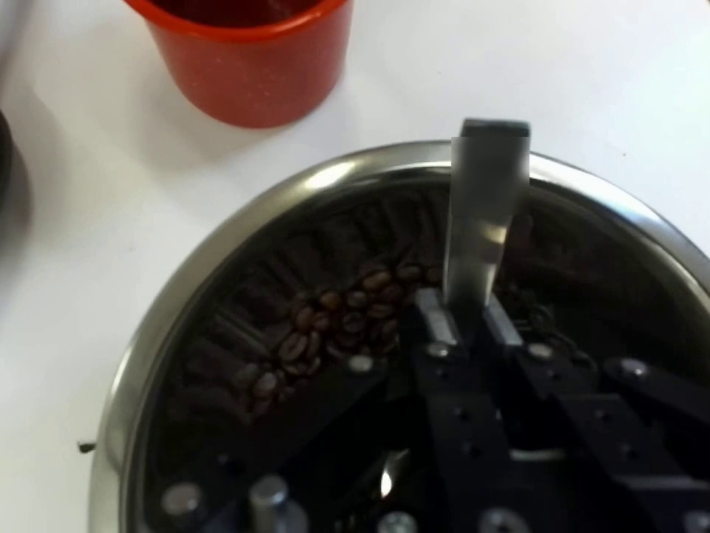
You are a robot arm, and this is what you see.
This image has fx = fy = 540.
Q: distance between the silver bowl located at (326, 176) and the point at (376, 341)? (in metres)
0.071 metres
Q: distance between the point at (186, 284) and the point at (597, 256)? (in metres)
0.138 metres
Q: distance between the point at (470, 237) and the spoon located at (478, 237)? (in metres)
0.002 metres
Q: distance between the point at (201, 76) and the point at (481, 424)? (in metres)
0.162 metres
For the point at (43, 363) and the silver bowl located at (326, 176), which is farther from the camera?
The point at (43, 363)
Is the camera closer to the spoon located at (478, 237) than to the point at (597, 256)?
Yes
